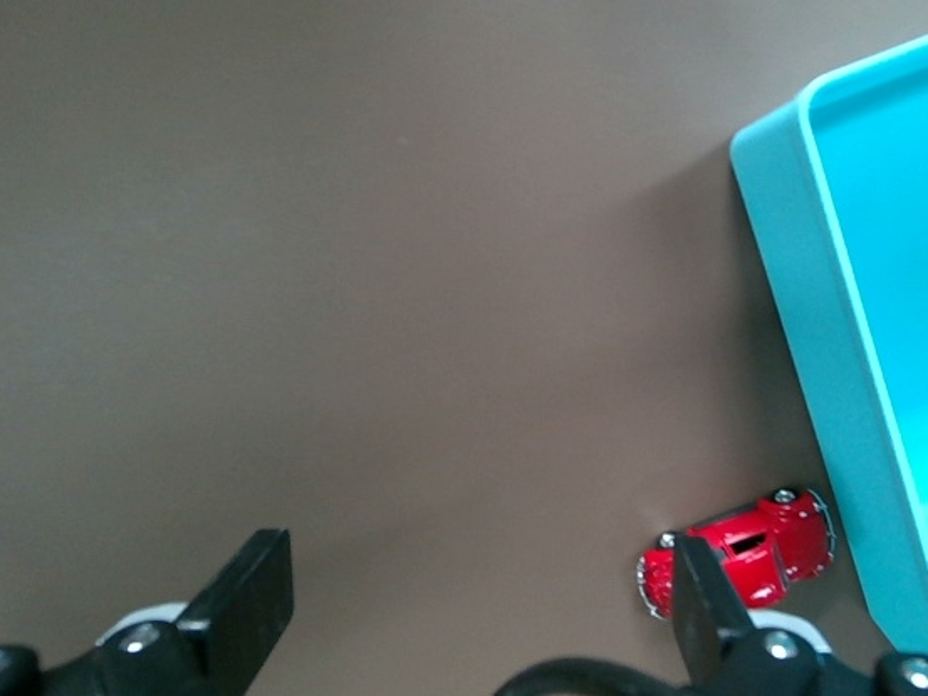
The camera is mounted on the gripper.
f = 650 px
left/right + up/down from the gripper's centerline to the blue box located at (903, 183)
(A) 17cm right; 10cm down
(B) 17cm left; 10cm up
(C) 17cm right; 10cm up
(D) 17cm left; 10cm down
C

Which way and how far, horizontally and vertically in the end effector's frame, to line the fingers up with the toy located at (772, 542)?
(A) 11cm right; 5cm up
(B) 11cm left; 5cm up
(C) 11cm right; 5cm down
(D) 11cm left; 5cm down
C

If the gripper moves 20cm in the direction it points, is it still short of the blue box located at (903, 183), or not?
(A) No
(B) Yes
A

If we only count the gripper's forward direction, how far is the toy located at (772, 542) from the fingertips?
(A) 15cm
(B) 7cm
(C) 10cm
C

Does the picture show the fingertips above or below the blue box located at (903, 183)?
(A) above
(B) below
B

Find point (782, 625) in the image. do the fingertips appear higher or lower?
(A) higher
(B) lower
A

